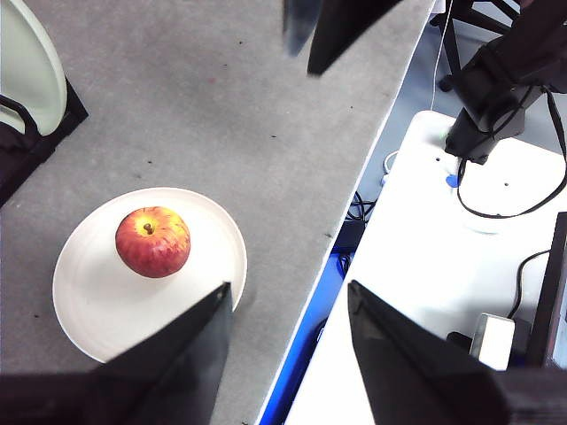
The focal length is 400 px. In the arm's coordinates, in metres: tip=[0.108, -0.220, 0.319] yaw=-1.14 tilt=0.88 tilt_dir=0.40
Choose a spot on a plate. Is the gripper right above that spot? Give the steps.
Plate: pixel (111, 307)
Spot straight below the gripper: (282, 397)
Gap right in the picture ≈ -0.182 m
Gap up in the picture ≈ 0.086 m
Picture right, in the arm's axes = (cos(yaw), sin(yaw)) = (cos(-1.14), sin(-1.14)) = (0.418, -0.909)
Picture up, in the arm's axes = (-sin(yaw), cos(yaw)) = (0.909, 0.418)
Move = gap right * picture right + gap up * picture up = -0.182 * (0.418, -0.909) + 0.086 * (0.909, 0.418) = (0.002, 0.201) m
Target = tip + move = (0.108, -0.220) + (0.002, 0.201) = (0.110, -0.019) m
Distance to move = sqrt(0.002^2 + 0.201^2) = 0.201 m
Lined up (within 0.02 m)? 0.201 >= 0.02, so no
